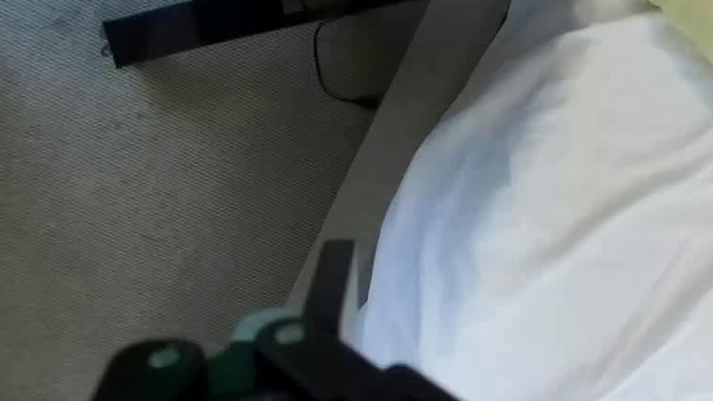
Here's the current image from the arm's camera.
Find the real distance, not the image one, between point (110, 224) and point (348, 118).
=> I get 0.45 m.
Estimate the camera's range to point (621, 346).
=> The depth is 0.60 m.
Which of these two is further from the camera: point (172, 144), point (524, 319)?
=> Point (172, 144) is further.
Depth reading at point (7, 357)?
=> Estimated at 1.27 m.
